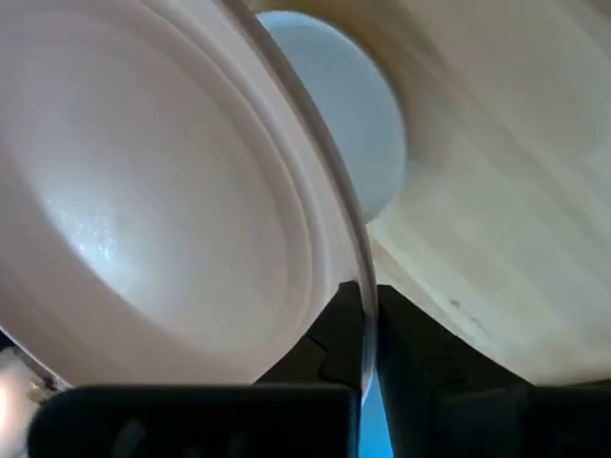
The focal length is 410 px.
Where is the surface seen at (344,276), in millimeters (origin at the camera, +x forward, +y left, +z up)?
(104, -10, -12)

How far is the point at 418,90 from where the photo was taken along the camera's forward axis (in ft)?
0.912

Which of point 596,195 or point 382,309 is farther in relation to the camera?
point 596,195

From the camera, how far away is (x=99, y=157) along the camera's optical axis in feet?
0.485

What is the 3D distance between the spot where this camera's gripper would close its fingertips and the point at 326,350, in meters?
0.043

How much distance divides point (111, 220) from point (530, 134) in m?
0.240

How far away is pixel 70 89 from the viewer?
13.5 cm

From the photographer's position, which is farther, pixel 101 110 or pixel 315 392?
pixel 101 110

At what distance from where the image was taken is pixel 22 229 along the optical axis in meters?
0.180

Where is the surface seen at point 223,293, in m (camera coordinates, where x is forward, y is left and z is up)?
(0.148, 0.029, -0.023)

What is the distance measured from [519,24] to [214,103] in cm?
19.8

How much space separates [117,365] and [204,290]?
0.212ft

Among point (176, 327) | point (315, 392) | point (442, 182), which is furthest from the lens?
point (442, 182)

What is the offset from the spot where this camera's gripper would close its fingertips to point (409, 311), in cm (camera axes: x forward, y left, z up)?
(-2.3, -0.4, 0.3)

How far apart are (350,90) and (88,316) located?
0.749ft

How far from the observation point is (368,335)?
3.56 inches

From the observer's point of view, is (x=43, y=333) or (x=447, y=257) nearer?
(x=43, y=333)

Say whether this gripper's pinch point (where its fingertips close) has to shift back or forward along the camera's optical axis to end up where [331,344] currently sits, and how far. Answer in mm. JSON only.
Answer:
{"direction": "back", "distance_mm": 38}

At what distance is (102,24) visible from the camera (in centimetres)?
11.5

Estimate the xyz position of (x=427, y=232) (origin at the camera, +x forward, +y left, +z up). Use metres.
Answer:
(0.340, -0.102, -0.003)

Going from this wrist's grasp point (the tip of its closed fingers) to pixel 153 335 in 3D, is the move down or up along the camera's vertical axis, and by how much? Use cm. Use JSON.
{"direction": "down", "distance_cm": 2.4}

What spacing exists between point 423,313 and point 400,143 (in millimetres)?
243

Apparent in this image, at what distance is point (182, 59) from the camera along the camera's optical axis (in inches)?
4.33

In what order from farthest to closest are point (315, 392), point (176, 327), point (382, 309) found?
point (176, 327) → point (382, 309) → point (315, 392)

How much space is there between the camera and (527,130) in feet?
0.819

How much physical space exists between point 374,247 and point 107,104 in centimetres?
28.8

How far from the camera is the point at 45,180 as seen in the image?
166mm
